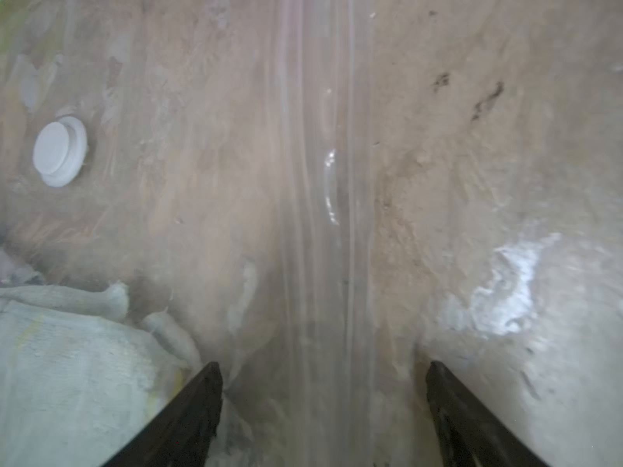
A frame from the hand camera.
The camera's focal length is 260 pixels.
- Compare the spot at (x=279, y=95) with the spot at (x=390, y=438): which one is closer to the camera?
- the spot at (x=390, y=438)
- How far is the zip strip at (x=321, y=194) from where the picture was taken (inches)? Spell it out.
- five inches
- How far is the spot at (x=605, y=446) from me, looking through this camera (inches)? Spell it out.
- three inches
- depth of the spot at (x=37, y=264)
I need it in inches. Spell it out.
- nine inches
- What distance separates the spot at (x=577, y=48) from the zip strip at (x=321, y=194) (inches)? Spell it out.
- five inches
- Given the spot at (x=90, y=72) and the spot at (x=577, y=48), return the one closer to the camera.
- the spot at (x=577, y=48)
